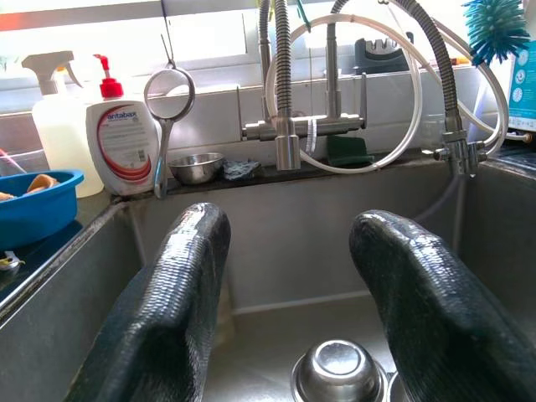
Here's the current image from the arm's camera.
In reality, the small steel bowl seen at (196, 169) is 7.4 centimetres wide.
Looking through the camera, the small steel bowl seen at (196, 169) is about 48.7 centimetres away.
